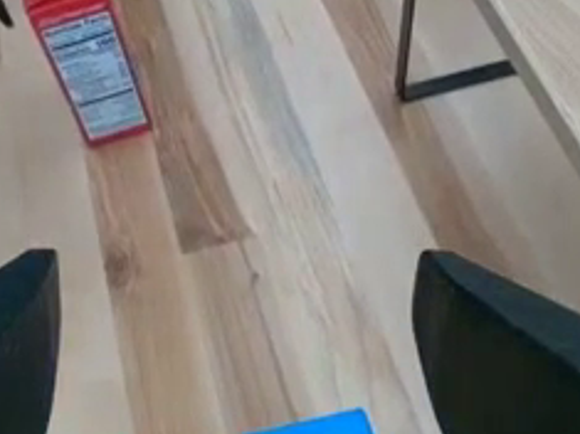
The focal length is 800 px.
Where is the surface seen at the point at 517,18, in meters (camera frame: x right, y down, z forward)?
(0.086, -0.077, 0.320)

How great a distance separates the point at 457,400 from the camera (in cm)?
9.9

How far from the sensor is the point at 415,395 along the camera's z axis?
39.4 centimetres

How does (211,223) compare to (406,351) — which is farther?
(211,223)

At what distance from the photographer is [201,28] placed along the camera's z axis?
52.2cm

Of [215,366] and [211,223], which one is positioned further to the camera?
[211,223]

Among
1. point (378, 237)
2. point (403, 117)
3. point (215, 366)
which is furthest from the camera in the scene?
point (403, 117)

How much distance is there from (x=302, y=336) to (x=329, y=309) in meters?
0.020

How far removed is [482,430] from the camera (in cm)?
9.3

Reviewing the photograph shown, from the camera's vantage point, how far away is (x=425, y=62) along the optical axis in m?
0.500

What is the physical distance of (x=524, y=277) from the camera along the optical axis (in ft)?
1.399

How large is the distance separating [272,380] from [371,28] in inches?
9.44

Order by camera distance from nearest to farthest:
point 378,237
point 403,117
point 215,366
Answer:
point 215,366 → point 378,237 → point 403,117

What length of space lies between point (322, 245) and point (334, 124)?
0.081 m

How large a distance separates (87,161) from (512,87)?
256 millimetres

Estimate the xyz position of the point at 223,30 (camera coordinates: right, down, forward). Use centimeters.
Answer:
(-4.5, -12.3, 52.1)

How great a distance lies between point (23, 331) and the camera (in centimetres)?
8.3

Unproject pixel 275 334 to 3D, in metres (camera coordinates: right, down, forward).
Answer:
(-0.009, 0.058, 0.413)

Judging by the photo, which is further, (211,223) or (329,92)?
(329,92)

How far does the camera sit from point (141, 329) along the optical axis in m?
0.417

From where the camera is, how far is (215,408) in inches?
15.48

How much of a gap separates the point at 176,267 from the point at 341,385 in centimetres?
10.7

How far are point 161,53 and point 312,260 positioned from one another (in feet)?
0.589
